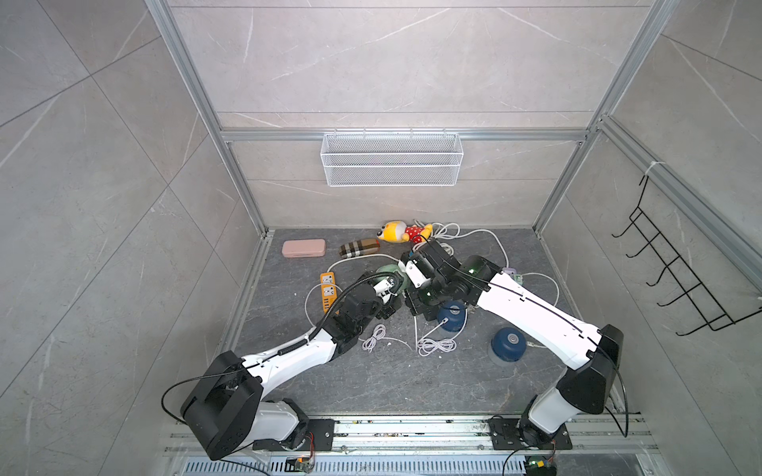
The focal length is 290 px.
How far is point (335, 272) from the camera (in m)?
1.092
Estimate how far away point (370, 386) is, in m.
0.835
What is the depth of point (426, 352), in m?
0.888
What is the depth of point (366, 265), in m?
1.107
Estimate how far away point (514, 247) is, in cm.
117.4
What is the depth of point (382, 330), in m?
0.925
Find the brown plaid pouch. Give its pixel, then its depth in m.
(365, 246), 1.125 m
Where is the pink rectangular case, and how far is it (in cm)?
(290, 247), 114.8 cm
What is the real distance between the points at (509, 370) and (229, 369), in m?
0.755
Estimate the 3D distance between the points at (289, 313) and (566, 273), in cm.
104.0
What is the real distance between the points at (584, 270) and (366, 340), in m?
0.780
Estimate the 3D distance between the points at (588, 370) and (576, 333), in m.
0.055
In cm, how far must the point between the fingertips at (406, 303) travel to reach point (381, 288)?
8.5
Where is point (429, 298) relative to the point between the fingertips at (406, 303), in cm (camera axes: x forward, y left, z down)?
-12.5, -4.1, -3.1
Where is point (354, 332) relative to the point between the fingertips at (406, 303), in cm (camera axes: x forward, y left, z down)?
-11.7, 12.4, 4.5
